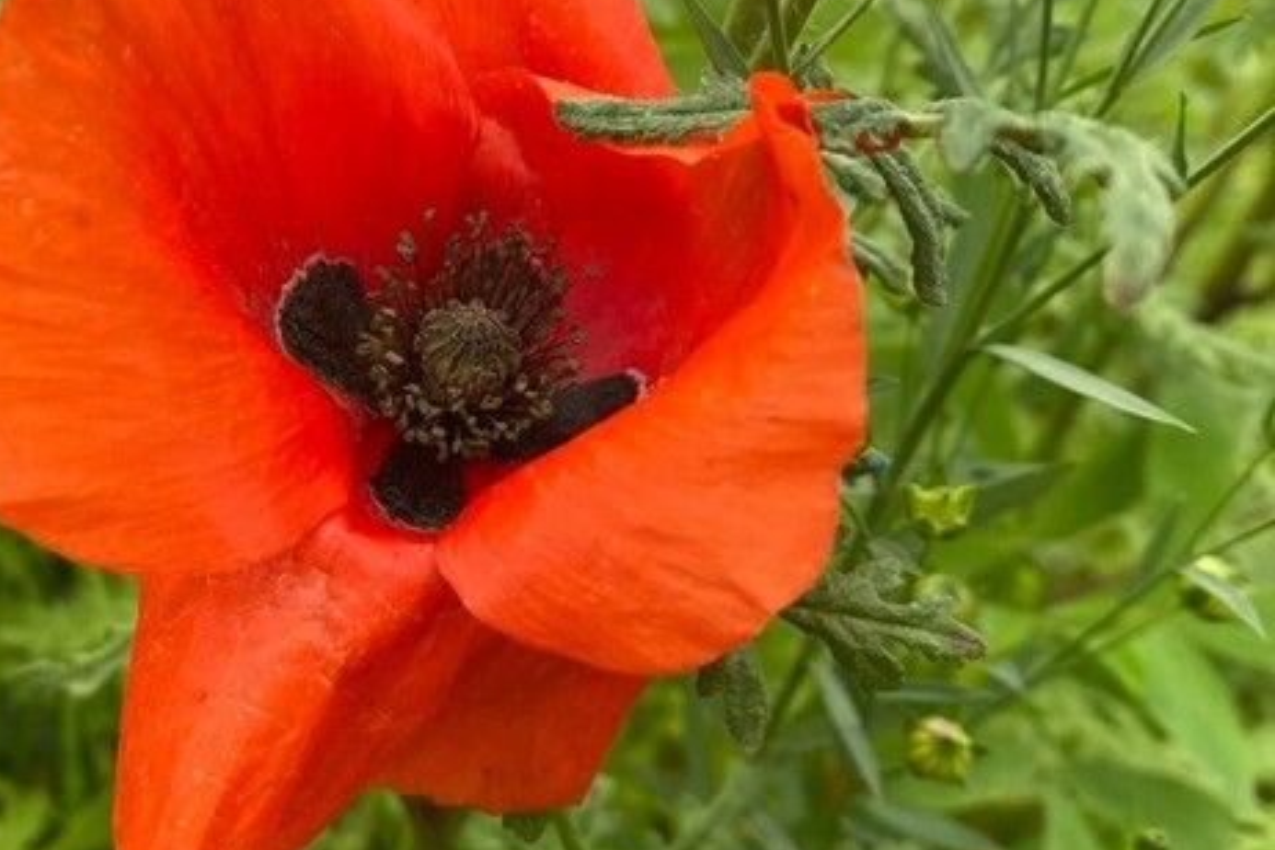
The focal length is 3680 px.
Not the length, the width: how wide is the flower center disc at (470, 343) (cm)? Around 1.8 cm, I'd say.
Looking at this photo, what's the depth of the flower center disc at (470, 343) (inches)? About 12.2 in from the camera.
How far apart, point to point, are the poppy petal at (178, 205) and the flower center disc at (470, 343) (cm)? approx 3.4 cm
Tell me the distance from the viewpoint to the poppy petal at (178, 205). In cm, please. Its depth is about 28.8 cm.
